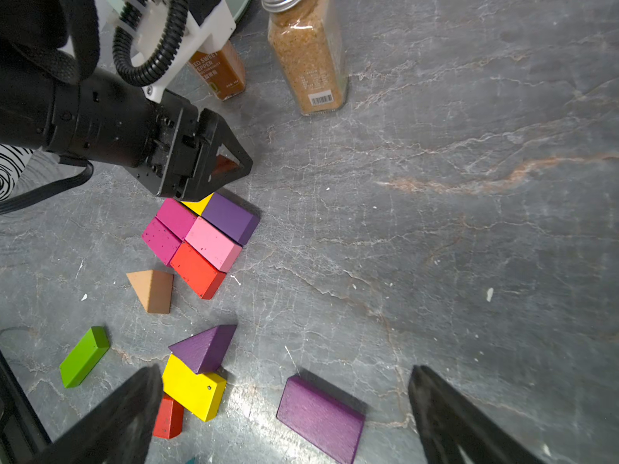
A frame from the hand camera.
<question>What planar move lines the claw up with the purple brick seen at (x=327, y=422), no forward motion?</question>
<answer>Right 1.1 in, down 4.1 in.</answer>
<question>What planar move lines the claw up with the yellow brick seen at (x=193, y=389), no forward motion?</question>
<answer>Left 3.2 in, down 5.1 in.</answer>
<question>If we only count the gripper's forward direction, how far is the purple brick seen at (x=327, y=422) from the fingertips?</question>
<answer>1.7 in.</answer>
